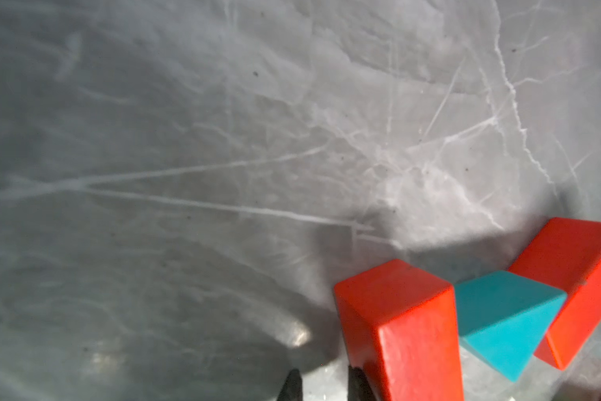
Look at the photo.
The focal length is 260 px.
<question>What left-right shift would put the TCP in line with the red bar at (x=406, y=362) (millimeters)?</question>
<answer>Maybe 20 mm right.</answer>
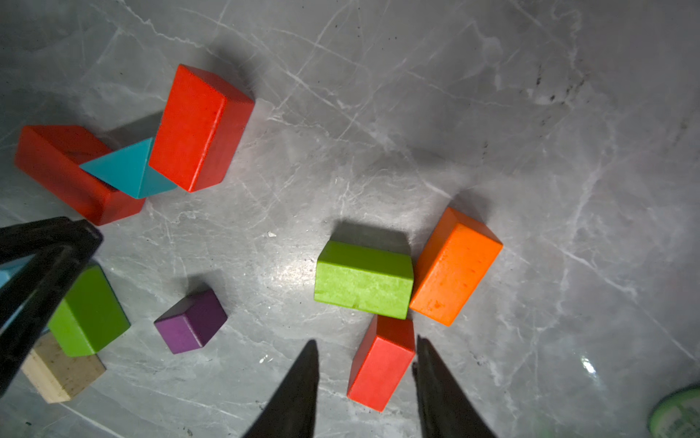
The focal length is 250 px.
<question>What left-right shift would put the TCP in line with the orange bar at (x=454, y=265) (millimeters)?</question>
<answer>Maybe 57 mm right.</answer>
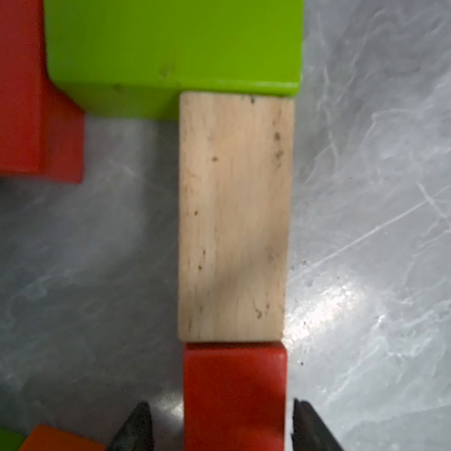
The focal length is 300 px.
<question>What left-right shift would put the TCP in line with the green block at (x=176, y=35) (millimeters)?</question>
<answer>Maybe 13 mm left.</answer>
